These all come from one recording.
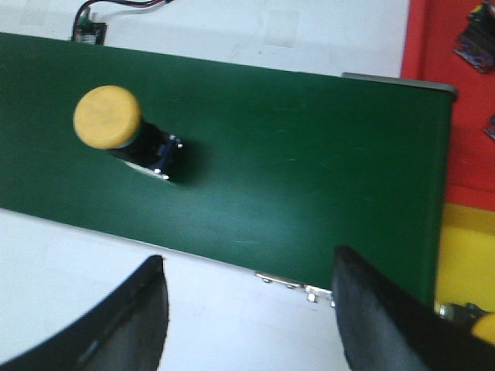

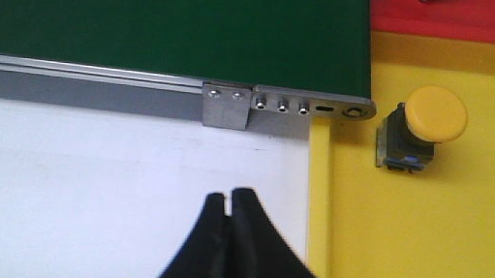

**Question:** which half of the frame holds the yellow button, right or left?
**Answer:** Right

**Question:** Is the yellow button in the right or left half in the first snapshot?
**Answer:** Left

